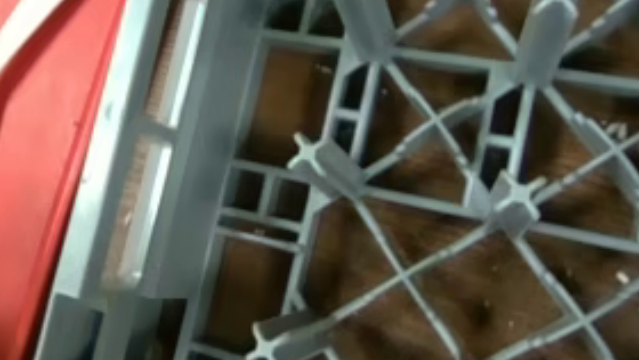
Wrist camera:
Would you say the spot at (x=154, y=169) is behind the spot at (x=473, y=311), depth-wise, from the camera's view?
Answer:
No.
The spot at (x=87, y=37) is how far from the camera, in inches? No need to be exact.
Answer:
12 in.
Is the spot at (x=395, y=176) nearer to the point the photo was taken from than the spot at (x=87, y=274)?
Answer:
No.
